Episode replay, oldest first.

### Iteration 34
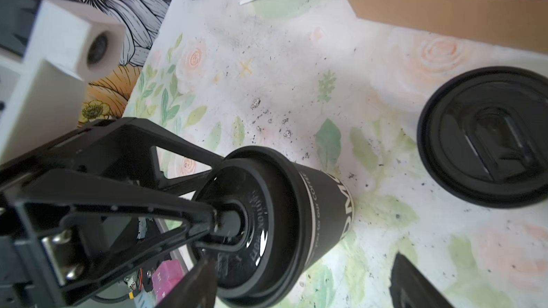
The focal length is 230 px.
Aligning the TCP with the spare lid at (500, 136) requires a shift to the right.

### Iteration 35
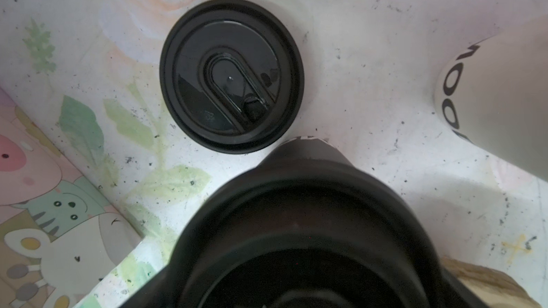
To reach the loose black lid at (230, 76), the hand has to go left.
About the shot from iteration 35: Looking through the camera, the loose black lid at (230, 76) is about fourteen centimetres away.
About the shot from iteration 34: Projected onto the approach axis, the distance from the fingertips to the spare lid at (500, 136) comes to seven centimetres.
